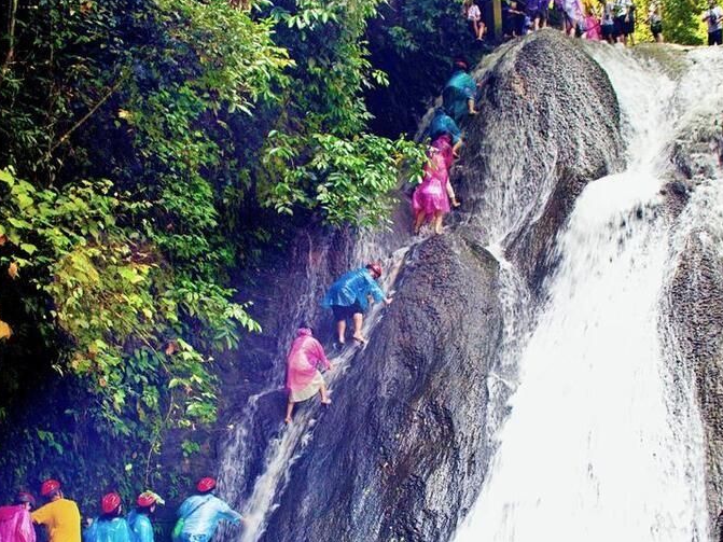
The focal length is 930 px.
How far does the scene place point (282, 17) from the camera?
14.4 m

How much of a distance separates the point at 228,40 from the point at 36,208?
3503 mm

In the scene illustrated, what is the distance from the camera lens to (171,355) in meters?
11.5

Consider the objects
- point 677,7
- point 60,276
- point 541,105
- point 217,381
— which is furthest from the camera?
point 677,7

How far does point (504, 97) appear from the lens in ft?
54.7

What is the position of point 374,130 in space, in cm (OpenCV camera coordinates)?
(26, -278, 1873)

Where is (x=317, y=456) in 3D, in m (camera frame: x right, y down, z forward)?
(-0.55, 2.29, 11.44)

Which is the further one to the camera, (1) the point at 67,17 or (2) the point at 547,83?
(2) the point at 547,83

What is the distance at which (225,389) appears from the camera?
13.8 meters

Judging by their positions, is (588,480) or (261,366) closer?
(588,480)

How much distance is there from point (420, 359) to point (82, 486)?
4562mm

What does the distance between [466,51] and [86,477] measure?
11926 mm

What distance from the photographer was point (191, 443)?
41.8 ft

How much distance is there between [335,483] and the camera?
10777 mm

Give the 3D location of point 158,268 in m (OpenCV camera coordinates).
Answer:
(-2.46, -0.02, 11.45)

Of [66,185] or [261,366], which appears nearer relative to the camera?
[66,185]

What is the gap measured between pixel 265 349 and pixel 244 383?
72 centimetres

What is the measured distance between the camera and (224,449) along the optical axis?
13102mm

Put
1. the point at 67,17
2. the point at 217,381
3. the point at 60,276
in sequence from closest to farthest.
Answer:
1. the point at 60,276
2. the point at 67,17
3. the point at 217,381

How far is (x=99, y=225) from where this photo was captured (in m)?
9.86

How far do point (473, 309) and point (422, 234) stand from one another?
339cm

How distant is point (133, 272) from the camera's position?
9675 millimetres

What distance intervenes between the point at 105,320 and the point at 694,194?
827 cm
